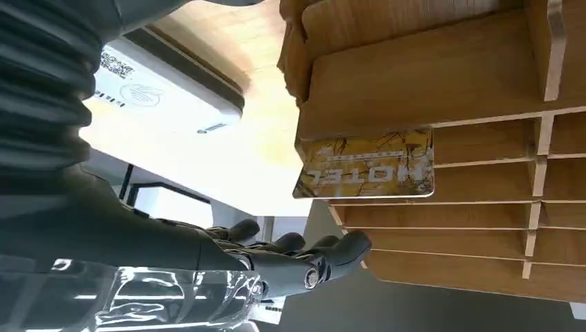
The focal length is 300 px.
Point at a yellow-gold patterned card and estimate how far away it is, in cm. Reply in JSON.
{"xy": [356, 167], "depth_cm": 12.3}
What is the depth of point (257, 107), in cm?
27.3
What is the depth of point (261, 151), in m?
0.368
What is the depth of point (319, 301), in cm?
33.1
